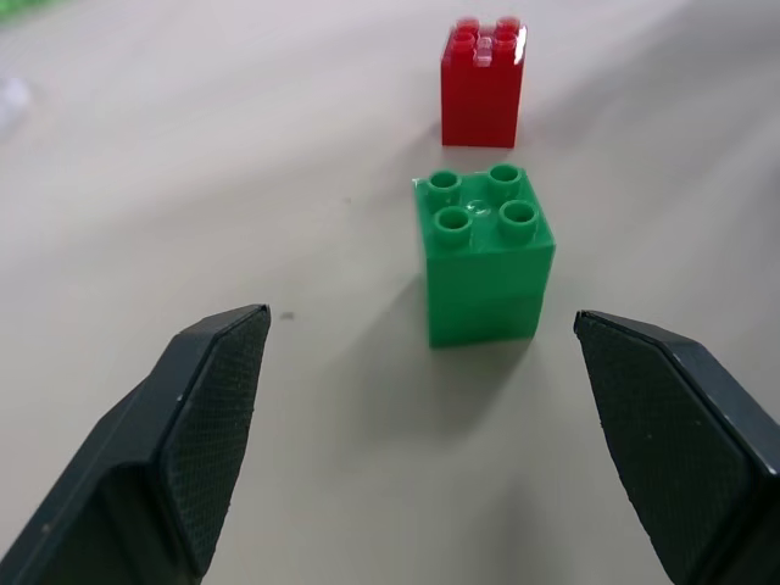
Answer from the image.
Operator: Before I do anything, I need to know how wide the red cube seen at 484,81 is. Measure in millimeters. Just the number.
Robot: 30
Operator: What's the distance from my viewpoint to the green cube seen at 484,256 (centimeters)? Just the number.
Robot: 11.8
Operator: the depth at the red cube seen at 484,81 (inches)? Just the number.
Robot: 7.3
